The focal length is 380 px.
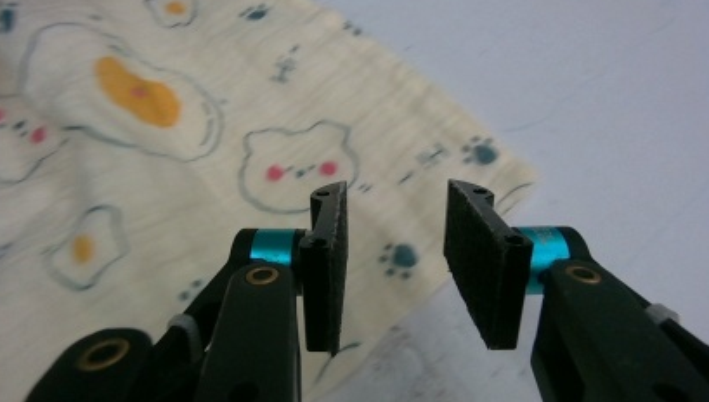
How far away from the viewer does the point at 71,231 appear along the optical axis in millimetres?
160

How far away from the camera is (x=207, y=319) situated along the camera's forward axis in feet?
0.226

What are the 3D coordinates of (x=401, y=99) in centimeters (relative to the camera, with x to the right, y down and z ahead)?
(2.4, -5.1, 18.9)

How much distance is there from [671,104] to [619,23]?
2.32 inches

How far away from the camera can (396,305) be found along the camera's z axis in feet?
0.487

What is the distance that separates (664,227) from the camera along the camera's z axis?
6.39 inches

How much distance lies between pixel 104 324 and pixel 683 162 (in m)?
0.262

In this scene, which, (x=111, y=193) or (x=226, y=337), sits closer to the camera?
(x=226, y=337)

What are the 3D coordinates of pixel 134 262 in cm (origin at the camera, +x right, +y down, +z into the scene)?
(-9.0, 2.5, 15.4)

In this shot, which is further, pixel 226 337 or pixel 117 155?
pixel 117 155

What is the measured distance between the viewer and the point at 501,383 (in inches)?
5.41

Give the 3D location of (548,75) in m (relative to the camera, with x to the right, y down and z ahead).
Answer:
(0.103, -0.067, 0.197)

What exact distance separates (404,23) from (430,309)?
156 mm

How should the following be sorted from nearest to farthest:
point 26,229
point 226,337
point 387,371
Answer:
point 226,337, point 387,371, point 26,229

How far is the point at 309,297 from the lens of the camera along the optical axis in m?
0.074

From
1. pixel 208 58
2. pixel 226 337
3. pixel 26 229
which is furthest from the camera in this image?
pixel 208 58

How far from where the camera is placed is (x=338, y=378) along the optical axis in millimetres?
138

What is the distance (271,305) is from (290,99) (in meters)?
0.145

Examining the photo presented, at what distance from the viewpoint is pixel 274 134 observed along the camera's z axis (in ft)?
0.591

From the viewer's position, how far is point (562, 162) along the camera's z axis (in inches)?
6.91

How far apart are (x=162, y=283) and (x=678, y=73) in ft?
0.899

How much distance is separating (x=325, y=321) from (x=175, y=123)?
0.485ft

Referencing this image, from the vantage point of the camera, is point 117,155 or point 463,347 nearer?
point 463,347
